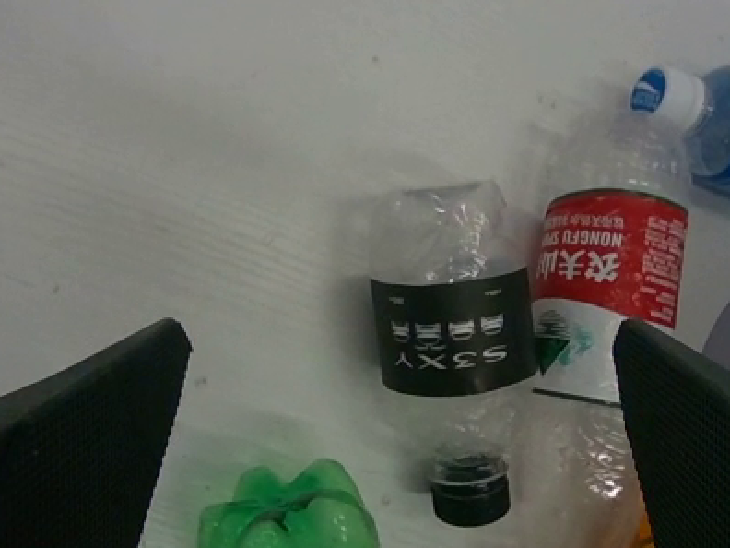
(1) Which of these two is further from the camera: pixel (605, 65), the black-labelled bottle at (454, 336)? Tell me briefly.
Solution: That would be pixel (605, 65).
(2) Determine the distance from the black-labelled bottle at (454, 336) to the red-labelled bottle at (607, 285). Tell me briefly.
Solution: It's about 7.2 centimeters.
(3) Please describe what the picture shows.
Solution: The picture shows several plastic bottles lying on a pale surface, with two dark gripper fingers reaching in from the lower left and right edges.
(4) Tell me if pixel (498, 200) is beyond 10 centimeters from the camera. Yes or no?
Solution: Yes
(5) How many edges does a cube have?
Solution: Twelve edges
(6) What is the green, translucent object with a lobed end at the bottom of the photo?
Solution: The base of a plastic bottle
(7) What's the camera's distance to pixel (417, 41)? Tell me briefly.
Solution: 32.1 centimeters from the camera.
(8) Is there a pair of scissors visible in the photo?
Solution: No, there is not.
